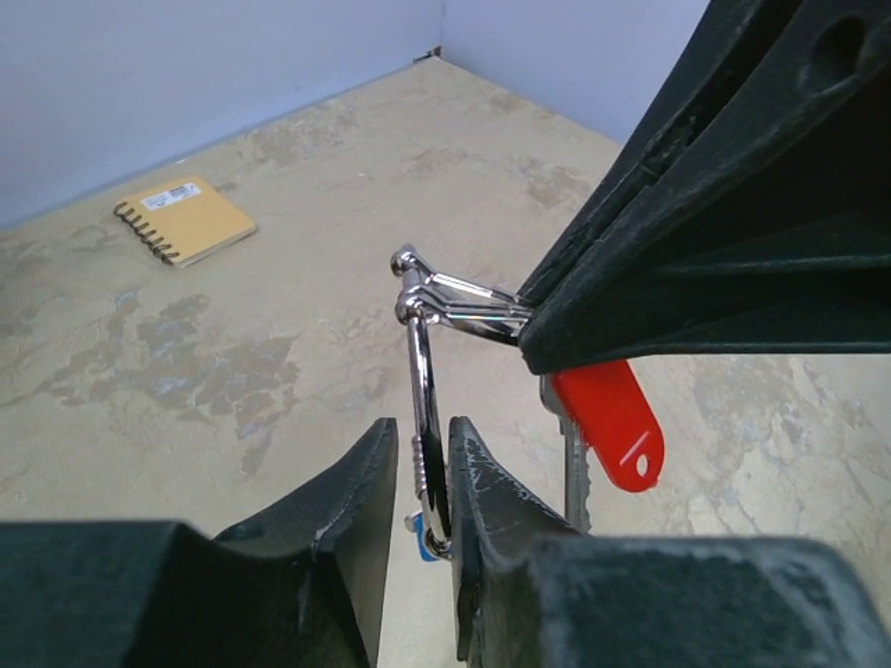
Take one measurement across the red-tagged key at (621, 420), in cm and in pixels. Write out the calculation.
Physical span ~ 2.0 cm
Endpoints: (583, 440), (651, 406)
Span in the image = sqrt((651 - 583)**2 + (440 - 406)**2) = 76 px
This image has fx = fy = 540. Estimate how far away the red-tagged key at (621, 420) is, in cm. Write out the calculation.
Depth = focal length * physical span / span in the image = 540 * 2.0 / 76 = 14.2 cm
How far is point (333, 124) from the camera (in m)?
0.631
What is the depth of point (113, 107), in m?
0.516
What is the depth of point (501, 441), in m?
0.385
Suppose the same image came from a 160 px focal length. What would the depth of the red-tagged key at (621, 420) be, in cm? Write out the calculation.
Depth = focal length * physical span / span in the image = 160 * 2.0 / 76 = 4.2 cm
